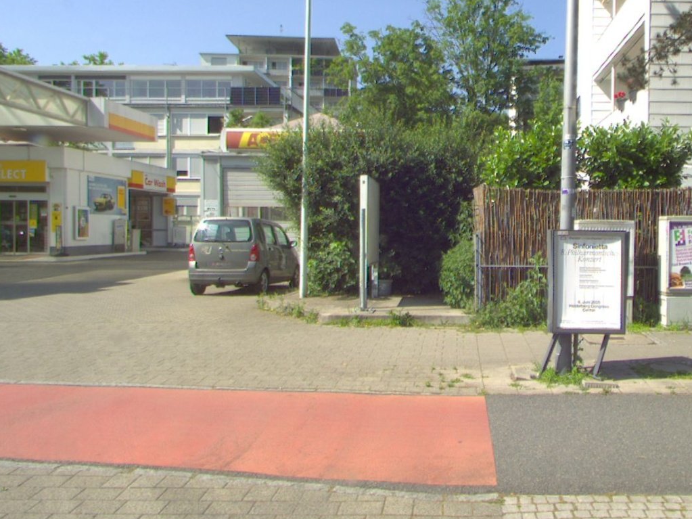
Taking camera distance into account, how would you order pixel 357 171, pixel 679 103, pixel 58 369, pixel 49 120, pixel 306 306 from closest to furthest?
pixel 58 369
pixel 306 306
pixel 357 171
pixel 679 103
pixel 49 120

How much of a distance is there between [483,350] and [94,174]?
26790mm

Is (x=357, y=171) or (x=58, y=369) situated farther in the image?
(x=357, y=171)

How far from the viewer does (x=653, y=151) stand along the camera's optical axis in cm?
897

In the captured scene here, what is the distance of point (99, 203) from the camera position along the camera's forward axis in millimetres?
31289

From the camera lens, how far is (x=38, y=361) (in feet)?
24.8

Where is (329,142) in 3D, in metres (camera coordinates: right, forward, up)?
(-0.25, 11.57, 1.94)

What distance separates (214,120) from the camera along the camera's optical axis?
50.7 meters

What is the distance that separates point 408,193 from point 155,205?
98.0ft

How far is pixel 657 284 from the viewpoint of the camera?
878 centimetres

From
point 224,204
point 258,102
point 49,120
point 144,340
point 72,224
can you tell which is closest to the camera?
point 144,340

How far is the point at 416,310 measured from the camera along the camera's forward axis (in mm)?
9641

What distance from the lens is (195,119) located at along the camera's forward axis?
47.0 meters

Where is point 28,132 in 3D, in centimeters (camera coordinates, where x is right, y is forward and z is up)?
(-1295, 2983, 511)

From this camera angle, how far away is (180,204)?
4748 centimetres

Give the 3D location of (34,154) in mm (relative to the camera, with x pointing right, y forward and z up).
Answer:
(-12241, 28719, 4064)

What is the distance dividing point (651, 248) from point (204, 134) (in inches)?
1627

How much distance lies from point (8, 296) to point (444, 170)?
28.1ft

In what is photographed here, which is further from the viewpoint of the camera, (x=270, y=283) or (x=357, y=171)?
(x=270, y=283)

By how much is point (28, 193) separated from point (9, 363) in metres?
23.7

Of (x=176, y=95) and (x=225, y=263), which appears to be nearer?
(x=225, y=263)

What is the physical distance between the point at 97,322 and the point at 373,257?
154 inches

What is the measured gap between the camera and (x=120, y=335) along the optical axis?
8.90 meters
